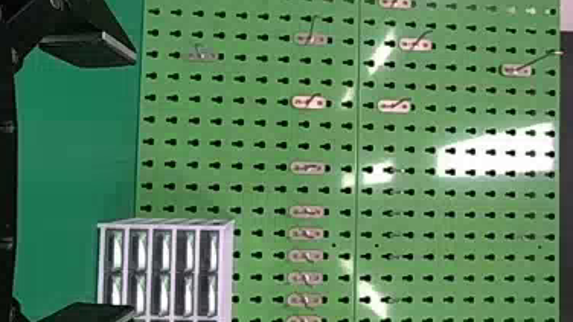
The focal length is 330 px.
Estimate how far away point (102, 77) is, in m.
0.578
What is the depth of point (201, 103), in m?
0.744
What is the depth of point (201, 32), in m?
0.751
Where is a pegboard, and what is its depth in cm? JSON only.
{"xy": [435, 186], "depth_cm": 76.7}
